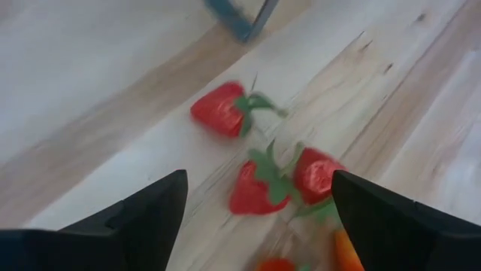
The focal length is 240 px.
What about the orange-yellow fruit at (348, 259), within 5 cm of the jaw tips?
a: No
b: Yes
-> a
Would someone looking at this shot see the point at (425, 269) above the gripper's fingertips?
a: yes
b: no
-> b
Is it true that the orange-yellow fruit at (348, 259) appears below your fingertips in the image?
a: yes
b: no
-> a
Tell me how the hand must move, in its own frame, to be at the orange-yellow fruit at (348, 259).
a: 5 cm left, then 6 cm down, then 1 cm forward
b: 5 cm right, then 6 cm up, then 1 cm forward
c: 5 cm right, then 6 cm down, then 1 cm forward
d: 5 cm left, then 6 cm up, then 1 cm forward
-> c
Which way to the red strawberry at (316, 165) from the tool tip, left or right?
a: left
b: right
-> b
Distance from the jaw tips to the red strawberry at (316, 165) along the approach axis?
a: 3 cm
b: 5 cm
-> a
